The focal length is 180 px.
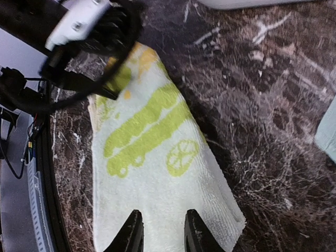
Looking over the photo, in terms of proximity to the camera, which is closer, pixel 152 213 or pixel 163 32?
pixel 152 213

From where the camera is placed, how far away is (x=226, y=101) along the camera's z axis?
6.11 inches

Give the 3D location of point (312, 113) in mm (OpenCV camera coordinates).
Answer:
(120, -10, 110)

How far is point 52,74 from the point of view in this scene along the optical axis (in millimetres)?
150

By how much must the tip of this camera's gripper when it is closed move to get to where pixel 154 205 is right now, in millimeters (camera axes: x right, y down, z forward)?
(-7, 14, 46)

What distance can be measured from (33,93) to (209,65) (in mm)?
431

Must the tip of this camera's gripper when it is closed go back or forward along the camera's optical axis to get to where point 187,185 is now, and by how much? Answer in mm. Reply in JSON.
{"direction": "forward", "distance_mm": 35}

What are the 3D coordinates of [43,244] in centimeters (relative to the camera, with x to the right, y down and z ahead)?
(-21.5, 21.2, 22.5)

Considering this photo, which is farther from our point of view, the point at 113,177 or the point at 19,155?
the point at 19,155

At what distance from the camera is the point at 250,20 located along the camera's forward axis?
170 mm

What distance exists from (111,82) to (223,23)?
15.9 centimetres

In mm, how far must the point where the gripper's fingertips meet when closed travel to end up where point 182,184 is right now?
42

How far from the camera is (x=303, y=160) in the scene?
0.105 metres

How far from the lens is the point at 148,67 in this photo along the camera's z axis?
0.597 ft

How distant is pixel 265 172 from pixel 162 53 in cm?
18.5

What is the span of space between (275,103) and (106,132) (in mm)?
175

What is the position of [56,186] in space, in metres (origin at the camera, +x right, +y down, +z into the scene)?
(-0.179, 0.100, 0.254)

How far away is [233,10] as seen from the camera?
188 mm

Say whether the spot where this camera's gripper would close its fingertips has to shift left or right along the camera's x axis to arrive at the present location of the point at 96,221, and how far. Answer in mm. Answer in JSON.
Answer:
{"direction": "left", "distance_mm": 73}

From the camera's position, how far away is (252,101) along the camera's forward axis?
14.2 centimetres

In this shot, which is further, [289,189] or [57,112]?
[57,112]

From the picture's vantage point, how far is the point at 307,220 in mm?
88

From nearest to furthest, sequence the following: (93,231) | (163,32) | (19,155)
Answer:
(93,231) → (163,32) → (19,155)

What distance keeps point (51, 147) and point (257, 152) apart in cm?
34.1

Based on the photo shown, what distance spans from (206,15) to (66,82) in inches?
7.67

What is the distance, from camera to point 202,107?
6.57 inches

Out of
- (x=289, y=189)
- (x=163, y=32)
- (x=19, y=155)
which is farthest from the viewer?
(x=19, y=155)
